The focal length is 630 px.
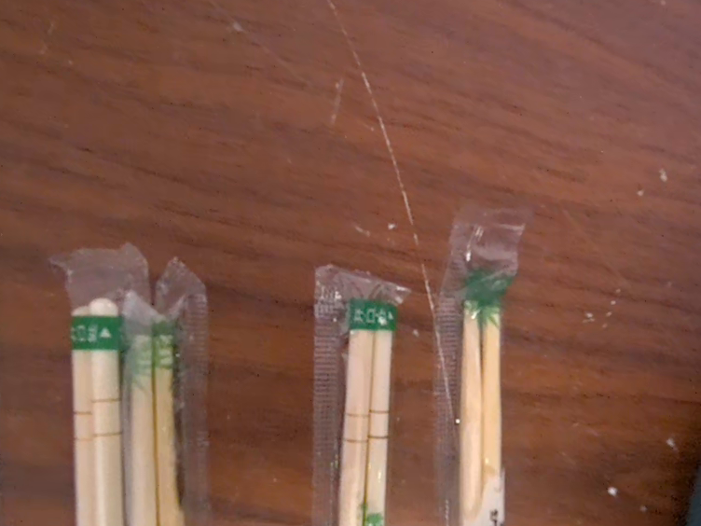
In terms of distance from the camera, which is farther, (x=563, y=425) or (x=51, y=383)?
(x=563, y=425)

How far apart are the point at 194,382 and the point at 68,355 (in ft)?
0.081

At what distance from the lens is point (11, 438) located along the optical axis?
0.125 metres

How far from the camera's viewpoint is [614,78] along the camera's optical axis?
0.158m

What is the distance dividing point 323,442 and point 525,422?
50 millimetres

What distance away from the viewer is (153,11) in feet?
0.454

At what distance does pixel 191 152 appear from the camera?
137mm

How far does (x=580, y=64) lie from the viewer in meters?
0.157

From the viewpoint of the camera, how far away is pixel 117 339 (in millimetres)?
126

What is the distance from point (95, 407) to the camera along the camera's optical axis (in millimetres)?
125

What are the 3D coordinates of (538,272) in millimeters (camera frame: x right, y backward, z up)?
(46, -150, -3)

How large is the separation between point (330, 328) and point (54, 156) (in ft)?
0.207

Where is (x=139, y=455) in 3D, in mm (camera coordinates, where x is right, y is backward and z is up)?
(-42, -126, -37)

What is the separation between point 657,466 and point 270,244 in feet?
0.361

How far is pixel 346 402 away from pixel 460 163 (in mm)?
58

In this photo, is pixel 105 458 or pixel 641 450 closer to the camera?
pixel 105 458

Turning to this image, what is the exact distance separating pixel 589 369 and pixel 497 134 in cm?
5.8

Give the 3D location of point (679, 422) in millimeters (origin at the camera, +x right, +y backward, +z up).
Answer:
(86, -154, -39)

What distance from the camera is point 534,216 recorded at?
15.1 centimetres

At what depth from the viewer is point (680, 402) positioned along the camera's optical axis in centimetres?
15.5
